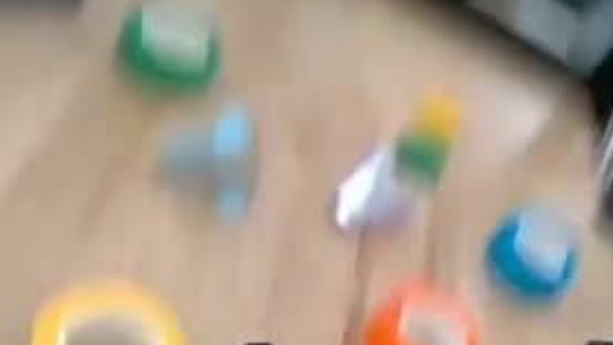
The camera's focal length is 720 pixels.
Which is farther from the spot the photo was taken from, the point at 160,295 or the point at 200,16?
[1] the point at 200,16
[2] the point at 160,295
Answer: 1
depth check: the point at 253,182 vs the point at 565,5, which is farther
[1] the point at 565,5
[2] the point at 253,182
Answer: 1
In terms of depth, which comes first from the camera: the point at 23,257 or the point at 96,36?
[1] the point at 96,36
[2] the point at 23,257
Answer: 2
Report the depth value at the point at 456,224.
[1] 10.3 inches
[2] 19.6 inches
[3] 5.4 inches
Answer: 2
Find the distance between the point at 160,295 and the point at 200,16.
[1] 4.7 inches
[2] 9.9 inches
Answer: 2
